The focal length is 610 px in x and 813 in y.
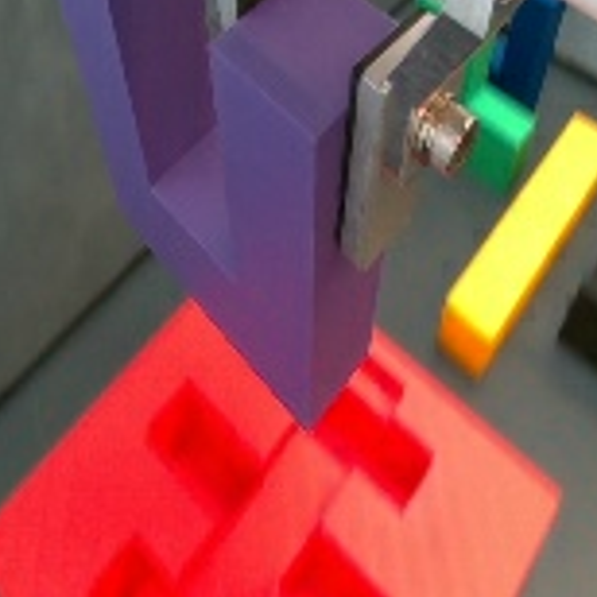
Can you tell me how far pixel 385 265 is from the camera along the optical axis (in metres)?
0.48

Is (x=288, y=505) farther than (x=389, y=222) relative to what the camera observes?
Yes

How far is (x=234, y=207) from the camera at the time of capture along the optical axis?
0.15 m

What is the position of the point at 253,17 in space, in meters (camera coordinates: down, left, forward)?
(-0.045, 0.010, 0.129)

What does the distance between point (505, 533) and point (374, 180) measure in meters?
0.25

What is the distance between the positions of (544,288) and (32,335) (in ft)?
1.26

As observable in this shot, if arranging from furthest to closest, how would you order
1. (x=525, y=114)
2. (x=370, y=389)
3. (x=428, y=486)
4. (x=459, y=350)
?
(x=525, y=114) > (x=459, y=350) > (x=370, y=389) > (x=428, y=486)

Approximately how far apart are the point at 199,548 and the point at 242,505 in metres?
0.06

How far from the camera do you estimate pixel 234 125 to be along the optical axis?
13.4 centimetres

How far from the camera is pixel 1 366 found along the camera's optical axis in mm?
415

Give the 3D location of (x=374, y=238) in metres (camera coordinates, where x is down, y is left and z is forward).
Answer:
(-0.010, -0.017, 0.137)

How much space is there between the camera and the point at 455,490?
1.112ft

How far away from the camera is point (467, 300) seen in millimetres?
421

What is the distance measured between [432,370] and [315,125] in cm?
34.2

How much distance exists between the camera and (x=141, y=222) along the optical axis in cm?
22.1

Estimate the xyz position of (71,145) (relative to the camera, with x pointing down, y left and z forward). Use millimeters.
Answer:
(-85, 167, 441)

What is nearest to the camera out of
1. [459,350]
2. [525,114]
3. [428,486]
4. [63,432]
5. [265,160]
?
[265,160]

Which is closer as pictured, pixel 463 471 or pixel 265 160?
pixel 265 160

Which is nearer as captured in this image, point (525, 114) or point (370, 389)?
point (370, 389)

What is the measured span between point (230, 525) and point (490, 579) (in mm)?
151

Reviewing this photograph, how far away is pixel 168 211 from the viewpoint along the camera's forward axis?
0.635ft

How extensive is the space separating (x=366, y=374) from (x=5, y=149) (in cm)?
27.3

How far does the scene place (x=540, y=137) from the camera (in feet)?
1.83
